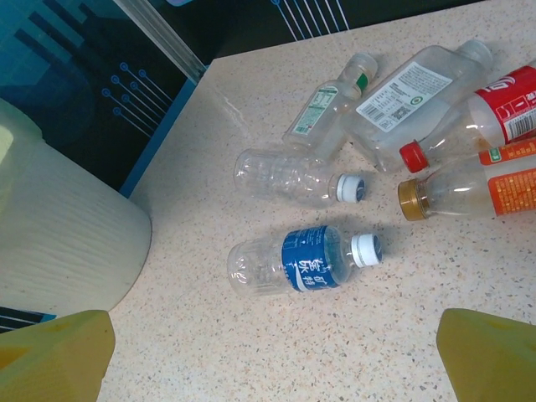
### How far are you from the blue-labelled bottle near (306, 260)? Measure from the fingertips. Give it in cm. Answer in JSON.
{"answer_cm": 22}

